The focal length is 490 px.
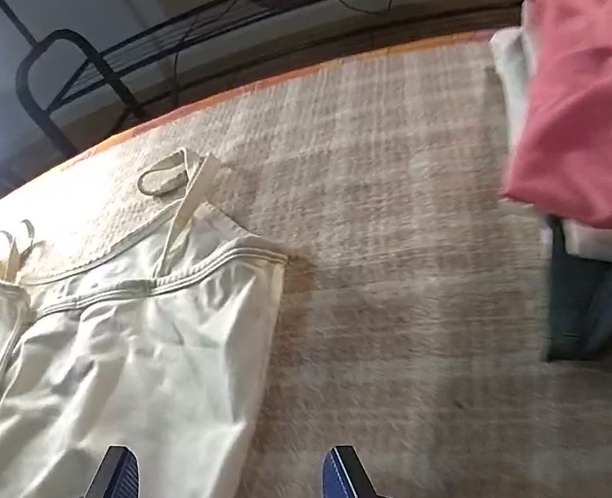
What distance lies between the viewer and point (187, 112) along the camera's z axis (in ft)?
1.44

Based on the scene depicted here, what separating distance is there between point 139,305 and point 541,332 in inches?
8.48

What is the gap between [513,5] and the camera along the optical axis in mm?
995

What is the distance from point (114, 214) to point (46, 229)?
0.10 m

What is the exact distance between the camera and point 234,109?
1.303 feet

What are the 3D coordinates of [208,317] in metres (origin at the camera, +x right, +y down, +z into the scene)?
(-0.046, 0.033, 0.227)

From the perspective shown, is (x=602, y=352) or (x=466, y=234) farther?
(x=466, y=234)

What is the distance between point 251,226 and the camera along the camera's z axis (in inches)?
11.13

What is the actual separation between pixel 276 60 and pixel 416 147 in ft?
3.26

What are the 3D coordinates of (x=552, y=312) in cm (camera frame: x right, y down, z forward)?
(9.3, 2.0, 16.4)

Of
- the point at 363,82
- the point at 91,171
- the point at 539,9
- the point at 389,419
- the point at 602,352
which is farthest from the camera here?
the point at 91,171

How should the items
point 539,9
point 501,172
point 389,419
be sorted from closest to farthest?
1. point 389,419
2. point 539,9
3. point 501,172

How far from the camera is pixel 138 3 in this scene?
1287 millimetres

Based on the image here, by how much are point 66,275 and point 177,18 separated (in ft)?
3.11

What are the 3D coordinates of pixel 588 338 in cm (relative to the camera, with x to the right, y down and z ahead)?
(10.0, 2.6, 14.7)

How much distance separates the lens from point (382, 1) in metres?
1.09

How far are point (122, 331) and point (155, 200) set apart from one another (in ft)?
0.40

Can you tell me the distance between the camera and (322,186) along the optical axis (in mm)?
281

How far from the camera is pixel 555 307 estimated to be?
6.42 inches

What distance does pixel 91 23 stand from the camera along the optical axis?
1.33 meters

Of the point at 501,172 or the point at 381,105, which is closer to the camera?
the point at 501,172

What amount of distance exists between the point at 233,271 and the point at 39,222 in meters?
0.30

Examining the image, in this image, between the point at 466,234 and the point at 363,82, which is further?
the point at 363,82
